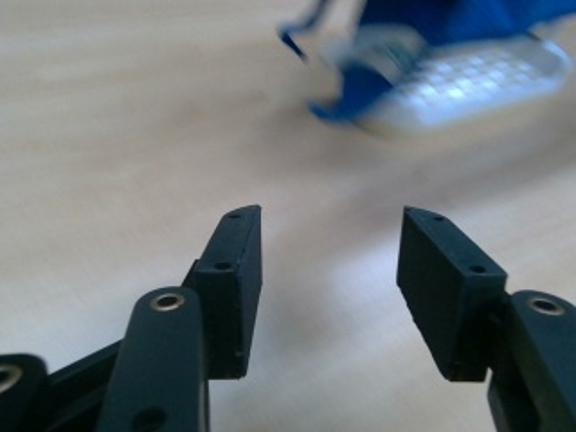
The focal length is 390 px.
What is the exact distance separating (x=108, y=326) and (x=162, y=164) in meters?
0.08

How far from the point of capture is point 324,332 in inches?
5.84

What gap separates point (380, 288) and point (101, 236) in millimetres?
121

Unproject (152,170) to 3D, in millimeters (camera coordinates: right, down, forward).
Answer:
(-67, -23, 193)

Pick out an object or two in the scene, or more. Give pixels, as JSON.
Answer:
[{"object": "cloth", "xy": [488, 18]}]

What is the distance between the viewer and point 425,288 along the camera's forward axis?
0.09 metres

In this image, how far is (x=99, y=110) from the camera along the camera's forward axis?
8.52 inches

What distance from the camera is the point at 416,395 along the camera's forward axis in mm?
141

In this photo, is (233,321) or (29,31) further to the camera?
(29,31)

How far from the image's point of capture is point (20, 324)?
14.2 cm

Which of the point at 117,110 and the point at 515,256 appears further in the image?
the point at 117,110

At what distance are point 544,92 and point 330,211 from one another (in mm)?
215

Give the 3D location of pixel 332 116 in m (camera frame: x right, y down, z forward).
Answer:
(0.025, -0.057, 0.222)

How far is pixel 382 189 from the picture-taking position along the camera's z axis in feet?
0.65

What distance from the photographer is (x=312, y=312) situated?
0.15 meters

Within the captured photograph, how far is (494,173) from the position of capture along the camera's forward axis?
0.706ft

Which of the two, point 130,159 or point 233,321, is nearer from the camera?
point 233,321

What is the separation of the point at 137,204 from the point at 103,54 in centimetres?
12.9
